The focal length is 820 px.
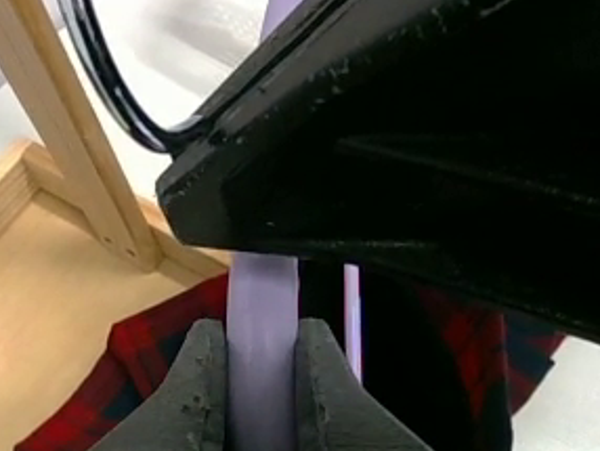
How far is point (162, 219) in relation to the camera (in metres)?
0.575

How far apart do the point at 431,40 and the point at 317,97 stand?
0.017m

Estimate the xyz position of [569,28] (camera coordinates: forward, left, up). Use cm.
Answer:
(8.5, -2.8, 2.0)

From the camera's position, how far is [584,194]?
0.324ft

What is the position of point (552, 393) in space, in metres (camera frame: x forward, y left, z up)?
(0.539, -0.166, -0.110)

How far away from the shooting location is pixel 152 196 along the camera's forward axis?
0.643 meters

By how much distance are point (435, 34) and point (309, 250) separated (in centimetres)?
4.8

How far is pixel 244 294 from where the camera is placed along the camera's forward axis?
14.5 cm

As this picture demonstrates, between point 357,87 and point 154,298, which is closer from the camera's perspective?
point 357,87

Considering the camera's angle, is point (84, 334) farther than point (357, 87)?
Yes

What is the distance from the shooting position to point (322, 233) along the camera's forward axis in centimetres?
11.9

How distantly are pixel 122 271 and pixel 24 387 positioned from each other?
0.354 feet

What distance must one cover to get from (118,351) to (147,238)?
0.301ft

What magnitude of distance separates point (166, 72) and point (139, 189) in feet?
0.407

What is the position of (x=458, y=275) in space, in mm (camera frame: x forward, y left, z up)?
(113, -22, -7)

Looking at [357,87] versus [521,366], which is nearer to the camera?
[357,87]

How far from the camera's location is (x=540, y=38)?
0.286 feet

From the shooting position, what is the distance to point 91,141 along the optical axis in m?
0.478

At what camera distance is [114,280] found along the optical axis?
603 mm

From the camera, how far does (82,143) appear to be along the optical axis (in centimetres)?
47.7

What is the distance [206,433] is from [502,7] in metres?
0.056
